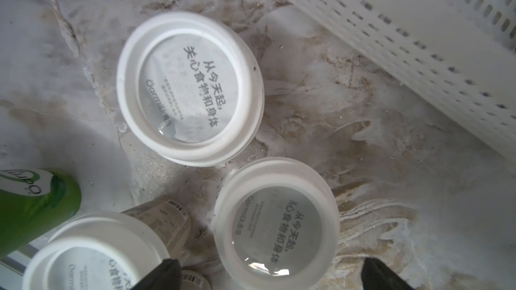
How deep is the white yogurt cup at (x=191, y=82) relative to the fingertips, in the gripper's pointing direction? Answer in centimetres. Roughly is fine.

4 cm

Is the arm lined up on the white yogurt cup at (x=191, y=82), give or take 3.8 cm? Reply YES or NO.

NO

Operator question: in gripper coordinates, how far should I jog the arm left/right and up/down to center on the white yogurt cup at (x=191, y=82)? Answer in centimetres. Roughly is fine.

left by 4 cm / up by 8 cm

